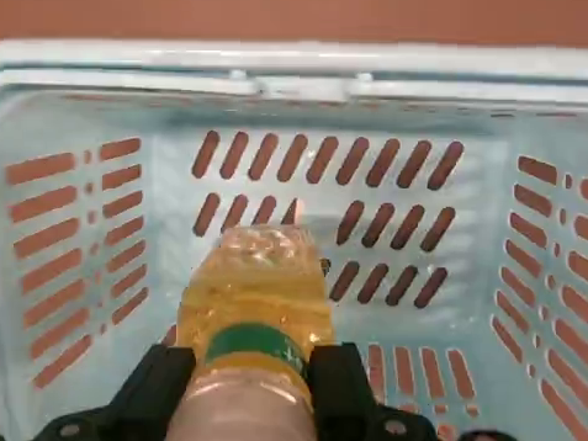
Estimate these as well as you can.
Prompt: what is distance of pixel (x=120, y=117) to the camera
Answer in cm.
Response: Approximately 30.3cm

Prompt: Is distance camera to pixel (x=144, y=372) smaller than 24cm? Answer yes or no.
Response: Yes

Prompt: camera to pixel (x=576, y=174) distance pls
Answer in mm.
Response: Approximately 246mm

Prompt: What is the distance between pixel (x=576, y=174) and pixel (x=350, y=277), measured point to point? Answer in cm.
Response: Approximately 17.6cm

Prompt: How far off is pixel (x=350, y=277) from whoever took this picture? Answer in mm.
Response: Approximately 373mm

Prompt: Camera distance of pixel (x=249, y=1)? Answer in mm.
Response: Approximately 326mm

